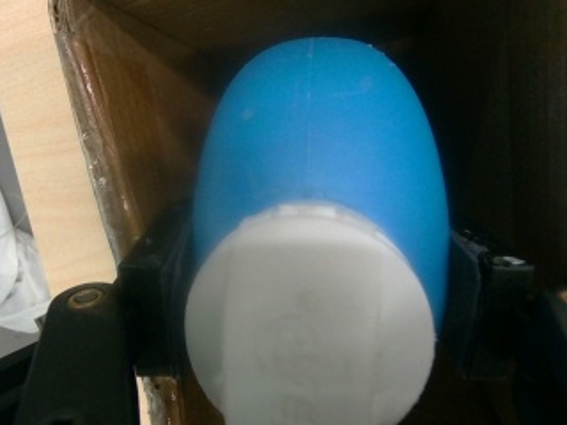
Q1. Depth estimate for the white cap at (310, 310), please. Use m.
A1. Looks like 0.061m.

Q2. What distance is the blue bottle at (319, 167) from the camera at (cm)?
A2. About 7.3cm.

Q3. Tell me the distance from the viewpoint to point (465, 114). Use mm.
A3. The camera is 131mm from point (465, 114).

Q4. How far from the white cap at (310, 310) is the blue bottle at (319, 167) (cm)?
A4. It's about 2.7cm.

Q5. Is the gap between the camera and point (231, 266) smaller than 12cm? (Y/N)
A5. Y

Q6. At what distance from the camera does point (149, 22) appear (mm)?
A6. Maybe 105mm.

